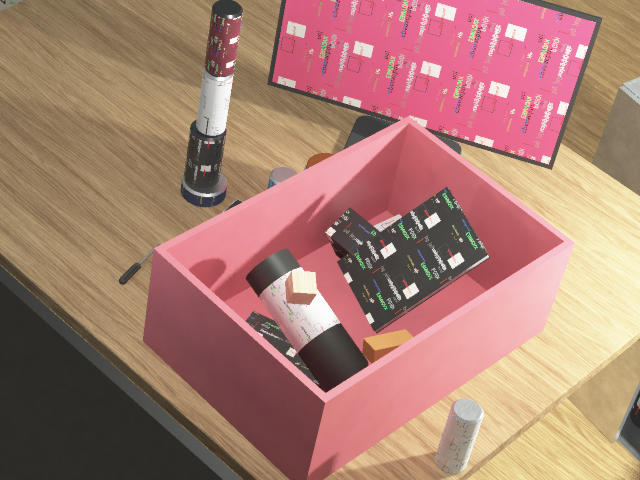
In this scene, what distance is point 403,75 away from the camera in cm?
309.8

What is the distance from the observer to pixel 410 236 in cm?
284.4

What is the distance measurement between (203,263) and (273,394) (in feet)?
1.004

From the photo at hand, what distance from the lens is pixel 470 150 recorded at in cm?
327.9

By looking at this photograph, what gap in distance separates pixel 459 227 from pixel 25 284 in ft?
2.495

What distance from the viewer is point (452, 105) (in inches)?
122.53

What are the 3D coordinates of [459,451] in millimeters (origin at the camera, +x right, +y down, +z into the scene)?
(224, 339, 2625)

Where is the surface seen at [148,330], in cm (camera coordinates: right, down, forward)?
(-28.7, 15.2, 274.4)

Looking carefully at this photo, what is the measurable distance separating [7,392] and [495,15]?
3.664 feet

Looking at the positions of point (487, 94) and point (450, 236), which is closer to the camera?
point (450, 236)

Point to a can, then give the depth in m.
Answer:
[204,158], 2.966 m

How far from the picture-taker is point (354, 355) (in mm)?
2683

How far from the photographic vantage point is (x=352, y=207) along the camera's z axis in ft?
9.835

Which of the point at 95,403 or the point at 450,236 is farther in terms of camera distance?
the point at 450,236

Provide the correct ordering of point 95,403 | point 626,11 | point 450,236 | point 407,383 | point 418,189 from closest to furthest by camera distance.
1. point 95,403
2. point 407,383
3. point 450,236
4. point 418,189
5. point 626,11

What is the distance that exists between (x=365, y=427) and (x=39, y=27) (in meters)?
1.222

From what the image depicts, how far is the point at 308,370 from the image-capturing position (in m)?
2.725

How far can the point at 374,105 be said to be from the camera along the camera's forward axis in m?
3.162
